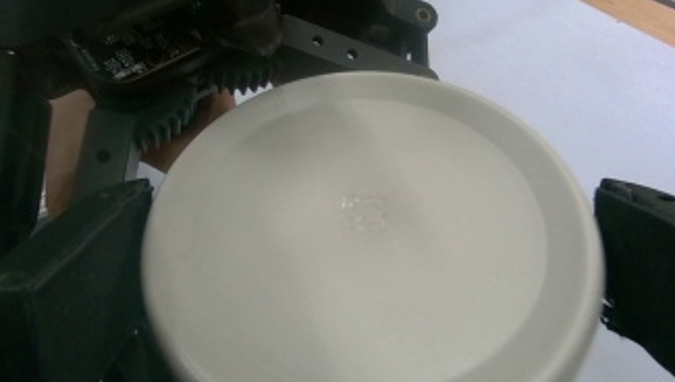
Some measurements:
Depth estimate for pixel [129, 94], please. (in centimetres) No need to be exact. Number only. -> 10
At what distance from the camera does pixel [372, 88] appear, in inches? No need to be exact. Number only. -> 4
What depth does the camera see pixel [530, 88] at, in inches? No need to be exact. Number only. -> 14
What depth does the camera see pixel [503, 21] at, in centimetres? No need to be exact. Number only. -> 42
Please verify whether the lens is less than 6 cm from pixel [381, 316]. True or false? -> False.
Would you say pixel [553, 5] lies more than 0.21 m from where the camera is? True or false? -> True.
